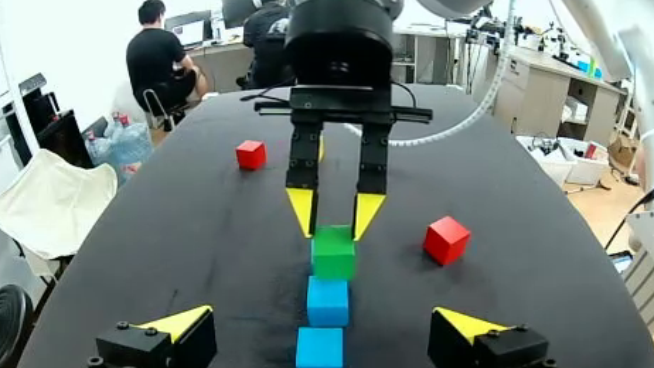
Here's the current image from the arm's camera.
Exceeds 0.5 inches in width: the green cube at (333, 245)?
Yes

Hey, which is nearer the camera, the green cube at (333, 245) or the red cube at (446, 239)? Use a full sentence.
Of the green cube at (333, 245) and the red cube at (446, 239), nearest the camera position is the green cube.

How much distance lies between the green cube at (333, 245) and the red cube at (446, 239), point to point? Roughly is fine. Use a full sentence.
As the crow flies, the green cube at (333, 245) to the red cube at (446, 239) is 4 inches.

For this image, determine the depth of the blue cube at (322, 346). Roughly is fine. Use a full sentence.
The depth of the blue cube at (322, 346) is 7 inches.

